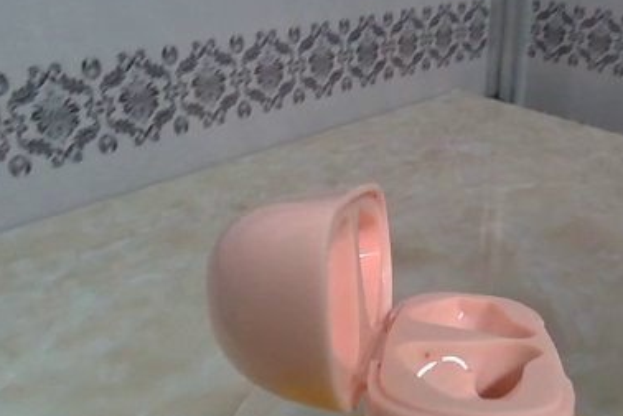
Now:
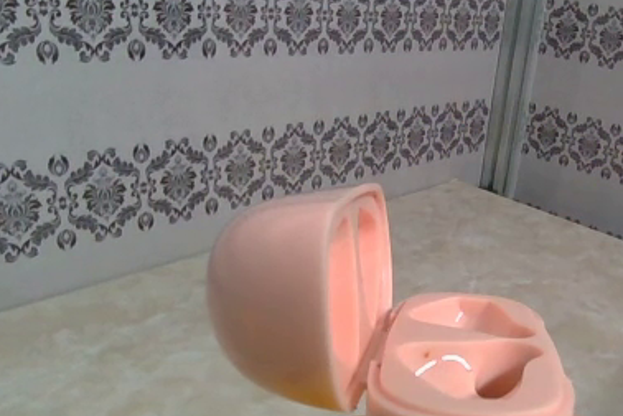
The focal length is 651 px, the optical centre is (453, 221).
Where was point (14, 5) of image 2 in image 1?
out of view
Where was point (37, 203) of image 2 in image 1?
out of view
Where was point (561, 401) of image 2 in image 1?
on the gripper
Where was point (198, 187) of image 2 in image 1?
[163, 105]
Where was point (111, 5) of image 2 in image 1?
out of view
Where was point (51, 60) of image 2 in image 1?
out of view
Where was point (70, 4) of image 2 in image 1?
out of view
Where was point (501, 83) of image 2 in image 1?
out of view
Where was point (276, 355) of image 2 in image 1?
on the gripper
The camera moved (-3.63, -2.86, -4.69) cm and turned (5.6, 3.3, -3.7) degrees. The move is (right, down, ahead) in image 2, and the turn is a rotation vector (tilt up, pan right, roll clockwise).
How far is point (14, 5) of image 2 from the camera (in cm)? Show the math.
Match in image 1: out of view, so can't triangulate
Estimated depth ≈ 39.7 cm
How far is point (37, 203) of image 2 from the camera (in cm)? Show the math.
Match in image 1: out of view, so can't triangulate
Estimated depth ≈ 44.3 cm
